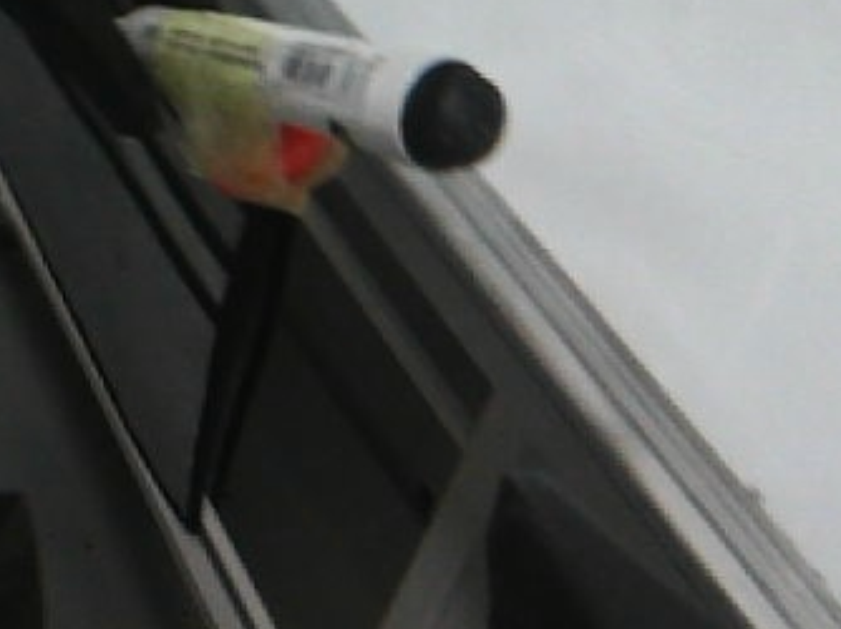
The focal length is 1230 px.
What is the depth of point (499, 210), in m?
0.323
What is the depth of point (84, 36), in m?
0.233
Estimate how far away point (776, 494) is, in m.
0.268
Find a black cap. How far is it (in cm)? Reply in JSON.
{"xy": [454, 114], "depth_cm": 18.3}
